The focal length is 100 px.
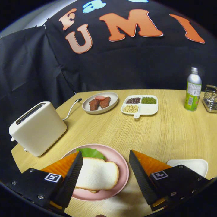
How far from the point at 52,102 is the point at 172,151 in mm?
1073

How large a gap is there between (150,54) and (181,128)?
51.7 cm

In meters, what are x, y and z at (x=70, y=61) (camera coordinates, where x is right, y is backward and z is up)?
(-0.371, -0.837, 0.540)

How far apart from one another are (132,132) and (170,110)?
0.602 feet

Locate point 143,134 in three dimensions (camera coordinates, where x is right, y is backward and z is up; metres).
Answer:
(0.103, -0.272, -0.086)

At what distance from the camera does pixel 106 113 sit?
0.41 m

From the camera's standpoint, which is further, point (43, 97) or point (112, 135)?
point (43, 97)

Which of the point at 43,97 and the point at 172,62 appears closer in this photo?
the point at 172,62

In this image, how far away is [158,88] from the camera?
2.008ft

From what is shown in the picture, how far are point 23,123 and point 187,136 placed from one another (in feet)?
1.61

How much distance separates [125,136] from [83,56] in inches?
31.68

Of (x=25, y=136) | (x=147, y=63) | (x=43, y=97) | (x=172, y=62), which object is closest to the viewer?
(x=25, y=136)

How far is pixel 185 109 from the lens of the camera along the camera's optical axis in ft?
0.97

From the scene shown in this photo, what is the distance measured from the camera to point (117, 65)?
651mm

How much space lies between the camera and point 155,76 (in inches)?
22.43

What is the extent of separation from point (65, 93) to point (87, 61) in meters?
0.47

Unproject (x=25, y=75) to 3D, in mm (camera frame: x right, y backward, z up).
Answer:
(-763, -628, 368)

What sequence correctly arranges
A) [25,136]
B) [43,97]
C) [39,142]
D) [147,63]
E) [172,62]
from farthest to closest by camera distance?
[43,97] > [147,63] > [172,62] > [39,142] > [25,136]

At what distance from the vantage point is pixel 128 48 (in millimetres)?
524

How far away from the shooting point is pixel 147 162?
91 millimetres

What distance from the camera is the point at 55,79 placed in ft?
2.88

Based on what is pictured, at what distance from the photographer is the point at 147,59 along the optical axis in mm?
518

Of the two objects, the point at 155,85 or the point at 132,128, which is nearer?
the point at 132,128
